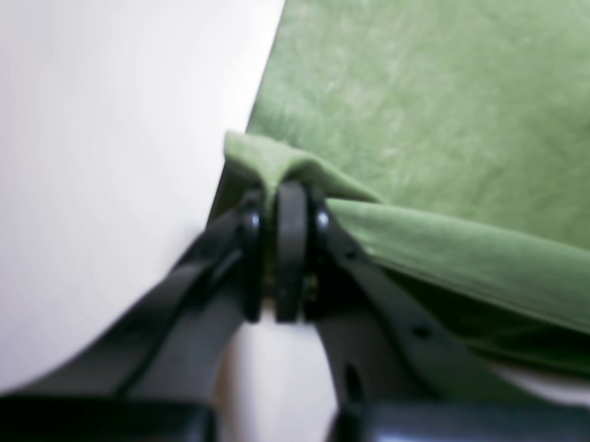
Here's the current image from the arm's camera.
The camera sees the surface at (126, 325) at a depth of 0.06 m.
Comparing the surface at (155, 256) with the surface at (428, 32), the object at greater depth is the surface at (428, 32).
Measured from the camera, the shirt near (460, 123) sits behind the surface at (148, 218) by 0.04 m.
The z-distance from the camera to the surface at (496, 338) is 0.18 m.
